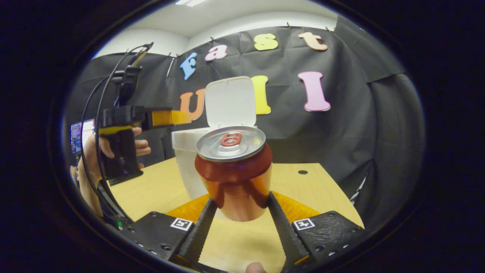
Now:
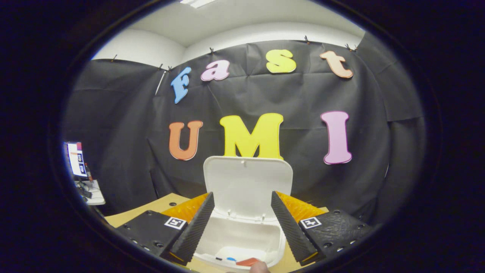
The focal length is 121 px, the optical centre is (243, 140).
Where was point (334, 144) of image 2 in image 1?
[311, 95]
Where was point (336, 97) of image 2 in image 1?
[312, 63]
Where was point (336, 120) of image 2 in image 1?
[311, 78]
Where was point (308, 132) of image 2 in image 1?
[289, 87]
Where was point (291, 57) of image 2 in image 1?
[274, 38]
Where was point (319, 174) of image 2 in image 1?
[302, 120]
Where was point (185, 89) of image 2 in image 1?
[192, 68]
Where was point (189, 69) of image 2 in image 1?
[195, 54]
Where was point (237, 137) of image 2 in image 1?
hidden
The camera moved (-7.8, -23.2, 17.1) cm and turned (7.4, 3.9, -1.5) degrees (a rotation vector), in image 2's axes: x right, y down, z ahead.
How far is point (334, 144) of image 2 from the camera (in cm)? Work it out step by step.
In image 1: (311, 95)
Lens distortion: too large to triangulate
Depth: about 47.1 cm
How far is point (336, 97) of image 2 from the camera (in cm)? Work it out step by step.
In image 1: (312, 63)
Lens distortion: too large to triangulate
Depth: about 46.7 cm
